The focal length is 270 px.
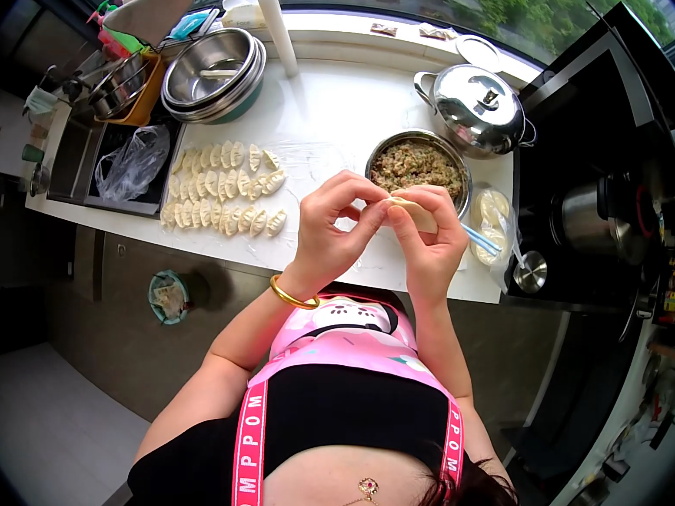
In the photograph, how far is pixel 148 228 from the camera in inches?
24.01

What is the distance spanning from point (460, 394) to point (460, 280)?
1.115 feet

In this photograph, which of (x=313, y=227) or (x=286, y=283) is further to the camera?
(x=286, y=283)

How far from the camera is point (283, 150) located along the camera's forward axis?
0.61 meters

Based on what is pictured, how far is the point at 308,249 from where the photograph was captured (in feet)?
0.82

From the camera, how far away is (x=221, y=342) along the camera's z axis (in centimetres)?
33.0

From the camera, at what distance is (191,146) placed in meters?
0.62

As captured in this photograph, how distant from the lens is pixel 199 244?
60.8 centimetres

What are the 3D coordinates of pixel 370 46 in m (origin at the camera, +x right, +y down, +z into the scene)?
(0.084, -0.533, 0.534)

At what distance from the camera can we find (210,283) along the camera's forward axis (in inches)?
51.18

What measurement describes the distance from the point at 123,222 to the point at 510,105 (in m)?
1.09

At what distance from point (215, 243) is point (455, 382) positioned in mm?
584

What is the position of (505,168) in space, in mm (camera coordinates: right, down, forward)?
(446, -222, 583)

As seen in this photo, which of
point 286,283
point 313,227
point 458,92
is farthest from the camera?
point 458,92

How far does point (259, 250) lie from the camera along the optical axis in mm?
614

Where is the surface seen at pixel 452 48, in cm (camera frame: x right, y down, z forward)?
(28.6, -51.3, 47.7)

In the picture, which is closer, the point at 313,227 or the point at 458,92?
the point at 313,227

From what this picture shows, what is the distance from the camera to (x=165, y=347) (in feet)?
4.77

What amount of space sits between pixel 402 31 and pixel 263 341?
73.3 centimetres

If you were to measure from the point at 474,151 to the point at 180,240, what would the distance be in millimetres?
758

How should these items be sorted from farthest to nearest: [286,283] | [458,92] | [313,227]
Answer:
[458,92] → [286,283] → [313,227]

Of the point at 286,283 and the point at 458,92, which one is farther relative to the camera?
the point at 458,92

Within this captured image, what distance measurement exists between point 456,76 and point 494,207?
0.32 meters
